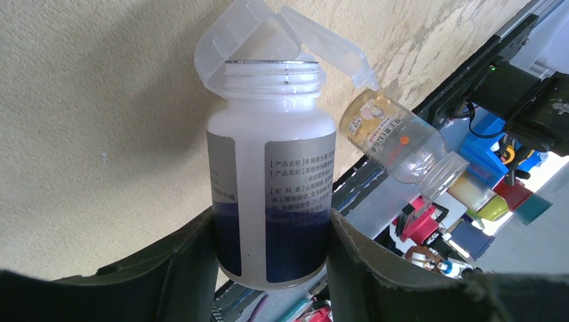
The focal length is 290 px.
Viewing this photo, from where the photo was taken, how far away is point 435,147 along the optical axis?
21.2 centimetres

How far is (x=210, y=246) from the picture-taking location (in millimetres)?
115

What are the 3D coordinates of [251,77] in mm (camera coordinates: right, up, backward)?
(-12, 28, -95)

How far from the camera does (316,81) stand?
0.338ft

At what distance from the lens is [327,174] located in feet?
0.360

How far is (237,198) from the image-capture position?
0.102 meters

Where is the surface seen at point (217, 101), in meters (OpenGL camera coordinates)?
(-0.036, 0.031, -0.148)

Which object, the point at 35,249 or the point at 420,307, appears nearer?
the point at 420,307

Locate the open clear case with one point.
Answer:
[282, 34]

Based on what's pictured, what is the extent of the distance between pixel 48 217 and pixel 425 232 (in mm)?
1089

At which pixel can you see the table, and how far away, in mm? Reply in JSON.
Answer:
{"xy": [100, 100], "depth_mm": 110}

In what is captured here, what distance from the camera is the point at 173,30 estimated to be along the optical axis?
11.0 cm

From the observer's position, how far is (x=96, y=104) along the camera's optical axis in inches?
4.34

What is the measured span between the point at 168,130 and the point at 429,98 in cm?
34.0

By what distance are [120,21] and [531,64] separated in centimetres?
76.6

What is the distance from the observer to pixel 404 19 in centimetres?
20.7

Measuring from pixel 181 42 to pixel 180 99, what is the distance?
2.7cm

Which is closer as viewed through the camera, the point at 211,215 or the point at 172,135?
the point at 211,215
